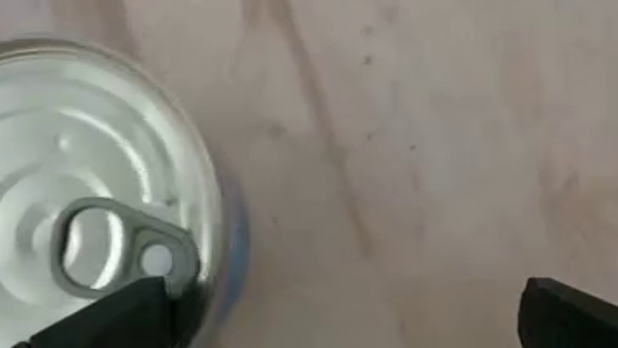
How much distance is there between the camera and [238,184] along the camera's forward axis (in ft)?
0.42

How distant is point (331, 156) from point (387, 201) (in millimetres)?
17

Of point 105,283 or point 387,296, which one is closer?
point 105,283

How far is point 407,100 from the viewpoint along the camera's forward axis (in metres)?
0.13

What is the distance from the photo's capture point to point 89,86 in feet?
0.33

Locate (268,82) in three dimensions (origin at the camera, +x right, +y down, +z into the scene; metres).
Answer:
(-0.010, -0.022, 0.130)

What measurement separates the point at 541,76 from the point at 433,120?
28 mm

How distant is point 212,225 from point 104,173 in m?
0.02

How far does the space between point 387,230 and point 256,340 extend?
41mm

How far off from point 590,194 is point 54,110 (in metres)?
0.12

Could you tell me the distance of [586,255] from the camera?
0.13 m

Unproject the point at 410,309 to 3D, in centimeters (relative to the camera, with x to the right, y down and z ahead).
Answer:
(2.4, 3.2, 12.5)

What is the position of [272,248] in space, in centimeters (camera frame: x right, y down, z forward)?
(-0.9, 1.8, 12.6)

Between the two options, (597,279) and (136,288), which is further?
(597,279)

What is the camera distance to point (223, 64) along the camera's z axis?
13.0 cm

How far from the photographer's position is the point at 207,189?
0.10 meters

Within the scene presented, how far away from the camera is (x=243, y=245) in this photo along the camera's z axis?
0.13 metres

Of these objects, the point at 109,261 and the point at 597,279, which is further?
the point at 597,279

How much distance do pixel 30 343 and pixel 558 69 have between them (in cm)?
12.5

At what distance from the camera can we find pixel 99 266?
0.10 m

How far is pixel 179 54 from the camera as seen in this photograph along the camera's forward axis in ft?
0.43
